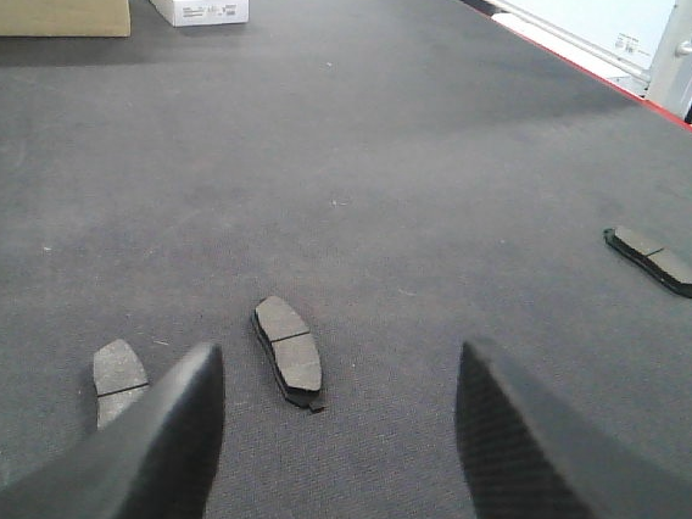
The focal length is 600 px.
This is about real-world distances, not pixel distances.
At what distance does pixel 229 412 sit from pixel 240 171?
0.325 metres

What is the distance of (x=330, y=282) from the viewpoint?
1.754 ft

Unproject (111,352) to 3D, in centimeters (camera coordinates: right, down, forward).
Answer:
(-16.5, 6.6, 42.9)

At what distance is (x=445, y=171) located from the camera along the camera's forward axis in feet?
2.369

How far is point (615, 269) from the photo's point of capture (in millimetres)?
599

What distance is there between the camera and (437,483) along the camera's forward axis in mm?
395

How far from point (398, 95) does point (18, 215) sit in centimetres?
55.1

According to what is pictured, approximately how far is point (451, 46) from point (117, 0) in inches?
23.03

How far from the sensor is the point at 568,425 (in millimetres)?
91

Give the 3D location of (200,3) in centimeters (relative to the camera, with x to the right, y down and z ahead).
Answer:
(-25.2, -44.3, 102.2)

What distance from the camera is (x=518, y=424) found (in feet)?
0.301

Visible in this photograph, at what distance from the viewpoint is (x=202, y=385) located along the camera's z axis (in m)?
0.100

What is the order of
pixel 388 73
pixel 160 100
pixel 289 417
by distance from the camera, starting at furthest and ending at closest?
pixel 388 73, pixel 160 100, pixel 289 417

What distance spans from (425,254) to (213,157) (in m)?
0.274

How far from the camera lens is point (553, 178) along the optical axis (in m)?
0.738

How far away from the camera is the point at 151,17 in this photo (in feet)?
3.445

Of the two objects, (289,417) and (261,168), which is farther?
(261,168)

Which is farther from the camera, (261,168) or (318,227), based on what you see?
(261,168)

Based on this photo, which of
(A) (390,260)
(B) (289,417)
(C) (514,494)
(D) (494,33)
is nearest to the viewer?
(C) (514,494)

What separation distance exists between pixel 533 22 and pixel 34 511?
4.415 feet

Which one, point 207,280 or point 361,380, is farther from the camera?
point 207,280

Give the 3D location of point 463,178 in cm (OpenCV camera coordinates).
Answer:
(14.0, -9.7, 71.3)

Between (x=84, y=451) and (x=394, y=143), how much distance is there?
0.717 metres
